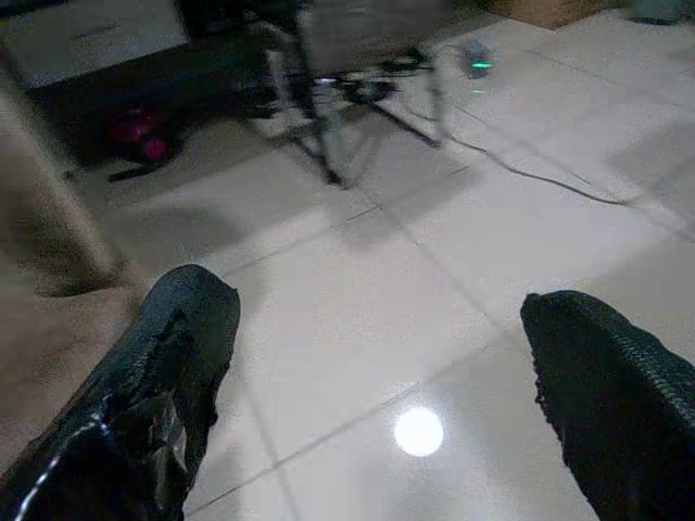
I wonder if pixel 594,305 is further away from the camera than pixel 20,156. Write 1 for yes and 0 for no.
=> 0
pixel 569,339 further from lens than pixel 364,429
Write 1 for yes and 0 for no.
=> 0
depth from camera for pixel 321,452
Tell me briefly.
=> Depth: 834 mm.
